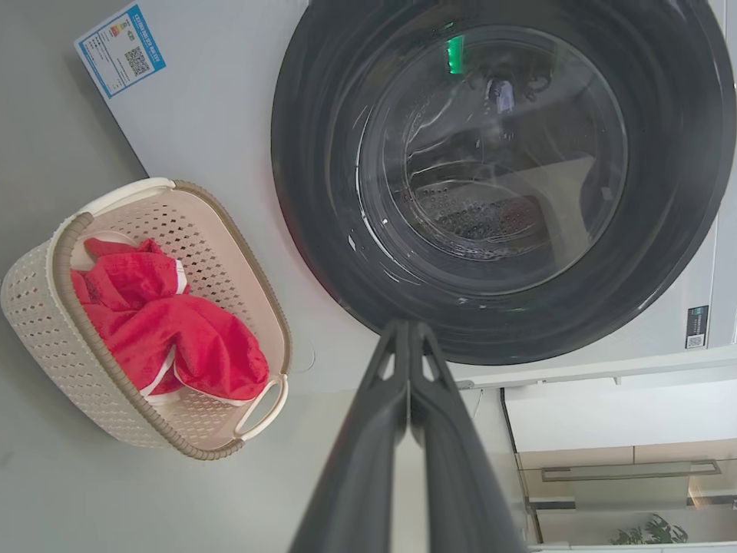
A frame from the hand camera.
please estimate depth for point <713, 89>
(1) 49.5 cm (2) 27.3 cm

2

What depth would a depth sensor at the camera report for point <623, 328>?
(1) 43.1 cm (2) 60.7 cm

1

What distance is point <211, 330> from the camera at?
(1) 46.9 cm (2) 22.1 cm

1

How far does the camera sit from point <218, 214>?
(1) 46.3 cm (2) 24.0 cm (3) 12.4 cm

1

What's the camera's distance to point <123, 110>?
(1) 45.9 cm (2) 27.0 cm

1

